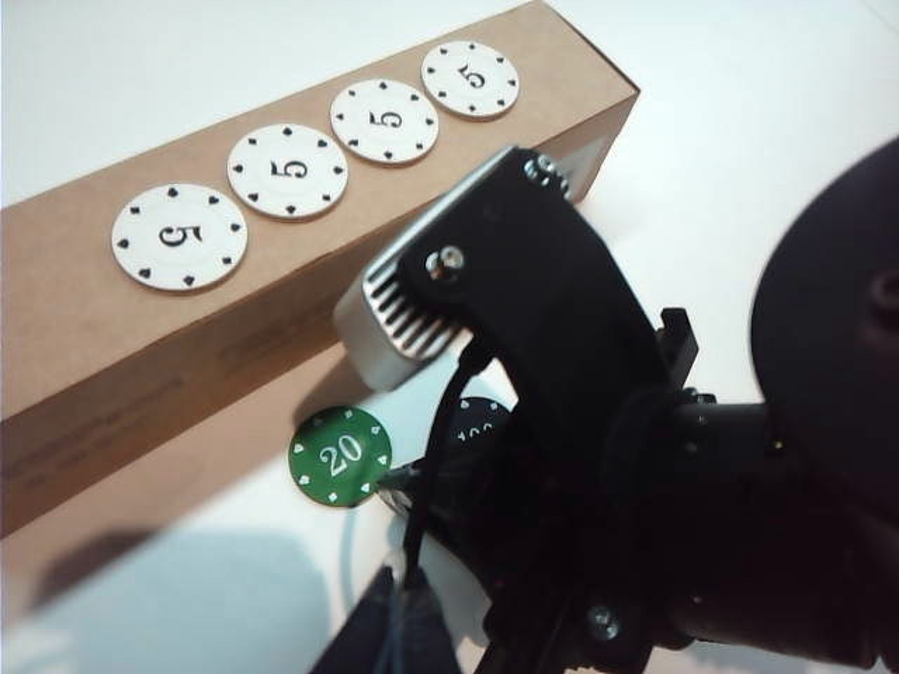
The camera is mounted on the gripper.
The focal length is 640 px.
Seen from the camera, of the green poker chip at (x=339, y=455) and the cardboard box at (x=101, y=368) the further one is the green poker chip.
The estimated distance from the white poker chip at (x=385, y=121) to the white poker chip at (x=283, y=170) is 0.042 m.
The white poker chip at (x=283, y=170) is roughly 0.038 m across.
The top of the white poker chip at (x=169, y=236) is 0.069 m above the table.
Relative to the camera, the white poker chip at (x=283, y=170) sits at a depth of 0.212 m.
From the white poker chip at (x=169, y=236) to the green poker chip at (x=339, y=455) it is 0.099 m.
